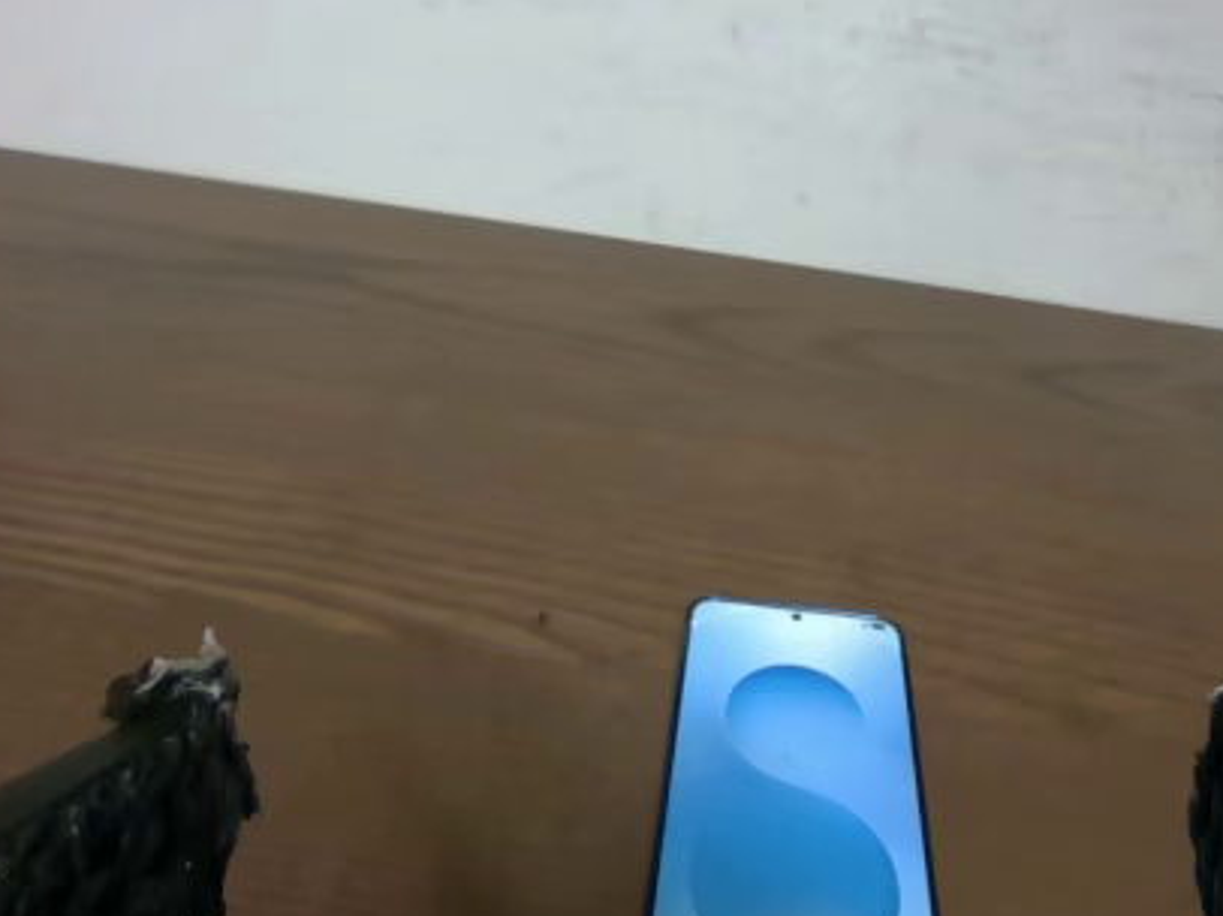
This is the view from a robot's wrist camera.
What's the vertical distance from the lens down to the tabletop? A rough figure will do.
about 0.24 meters
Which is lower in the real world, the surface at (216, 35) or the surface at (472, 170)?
the surface at (472, 170)
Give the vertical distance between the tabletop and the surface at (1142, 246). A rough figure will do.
about 0.04 meters
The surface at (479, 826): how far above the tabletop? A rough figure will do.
about 0.00 meters
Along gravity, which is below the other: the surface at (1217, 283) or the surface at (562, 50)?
the surface at (1217, 283)
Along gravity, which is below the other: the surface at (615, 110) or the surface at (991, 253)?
the surface at (991, 253)
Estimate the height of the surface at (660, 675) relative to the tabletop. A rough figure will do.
about 0.00 meters
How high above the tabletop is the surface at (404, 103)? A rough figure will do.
about 0.06 meters
